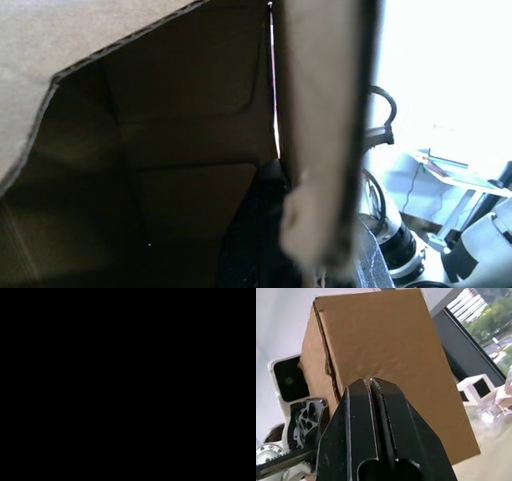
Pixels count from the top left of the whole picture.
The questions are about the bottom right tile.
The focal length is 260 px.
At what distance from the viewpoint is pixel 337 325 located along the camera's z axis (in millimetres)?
119

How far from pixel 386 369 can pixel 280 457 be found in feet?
0.40

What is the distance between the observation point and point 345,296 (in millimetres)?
125

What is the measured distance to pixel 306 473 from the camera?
0.28 m

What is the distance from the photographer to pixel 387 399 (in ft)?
0.26

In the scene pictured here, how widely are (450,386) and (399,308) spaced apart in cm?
4.8

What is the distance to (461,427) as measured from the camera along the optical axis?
139 millimetres

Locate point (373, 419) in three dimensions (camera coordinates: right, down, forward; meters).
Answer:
(-0.003, 0.009, 0.070)

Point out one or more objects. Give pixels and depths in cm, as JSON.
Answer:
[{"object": "box", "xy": [386, 338], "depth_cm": 12.9}]

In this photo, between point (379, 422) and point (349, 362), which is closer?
point (379, 422)

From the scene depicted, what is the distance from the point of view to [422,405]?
0.431ft

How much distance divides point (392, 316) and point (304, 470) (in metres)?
0.21

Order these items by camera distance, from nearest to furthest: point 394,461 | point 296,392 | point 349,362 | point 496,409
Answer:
1. point 394,461
2. point 349,362
3. point 296,392
4. point 496,409

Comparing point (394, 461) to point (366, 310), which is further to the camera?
point (366, 310)

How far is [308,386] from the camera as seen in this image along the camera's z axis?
0.23 meters

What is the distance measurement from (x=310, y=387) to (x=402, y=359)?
0.379 feet

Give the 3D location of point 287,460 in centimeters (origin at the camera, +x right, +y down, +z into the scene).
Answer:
(-7.2, 5.7, 19.1)

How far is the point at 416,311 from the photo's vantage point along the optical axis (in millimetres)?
138
